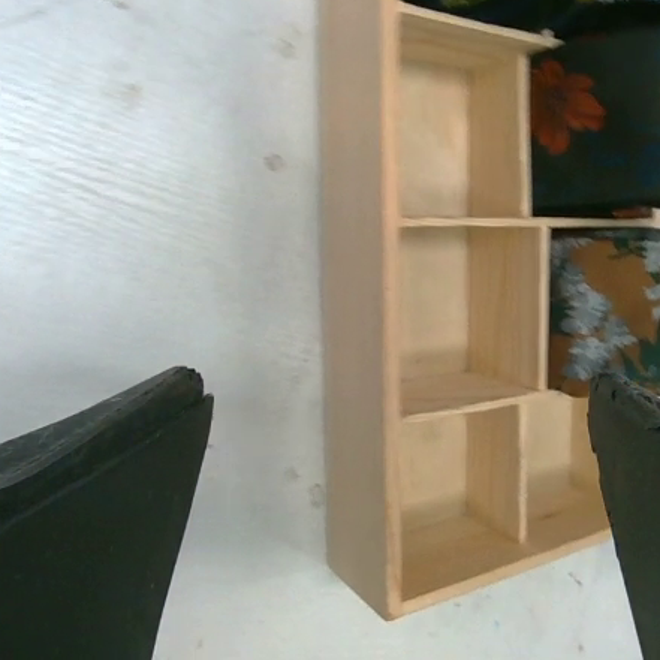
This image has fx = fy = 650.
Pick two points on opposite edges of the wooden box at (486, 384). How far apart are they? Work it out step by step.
True span ~ 22.7 cm
Edge pixels: (482, 24), (489, 580)
Span in the image = sqrt((489 - 482)**2 + (580 - 24)**2) = 556 px
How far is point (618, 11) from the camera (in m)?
0.250
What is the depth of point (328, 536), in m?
0.290
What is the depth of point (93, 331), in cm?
23.3
